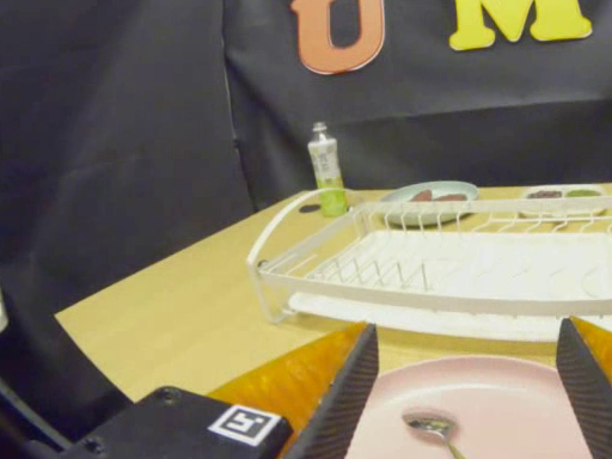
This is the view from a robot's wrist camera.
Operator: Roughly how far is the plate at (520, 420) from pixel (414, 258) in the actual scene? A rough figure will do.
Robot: Somewhere around 31 centimeters.
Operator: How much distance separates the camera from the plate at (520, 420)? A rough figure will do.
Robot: Somewhere near 20 centimeters.
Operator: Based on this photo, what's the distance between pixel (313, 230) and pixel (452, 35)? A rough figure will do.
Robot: Best guess: 61 centimeters.
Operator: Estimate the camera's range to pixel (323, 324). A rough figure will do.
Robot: 41 centimeters.
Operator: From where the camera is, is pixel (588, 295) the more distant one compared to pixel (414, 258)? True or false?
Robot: False
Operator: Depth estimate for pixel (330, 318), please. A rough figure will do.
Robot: 42 centimeters, roughly.
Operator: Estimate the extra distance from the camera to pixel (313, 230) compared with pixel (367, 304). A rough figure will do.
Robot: Roughly 36 centimeters.
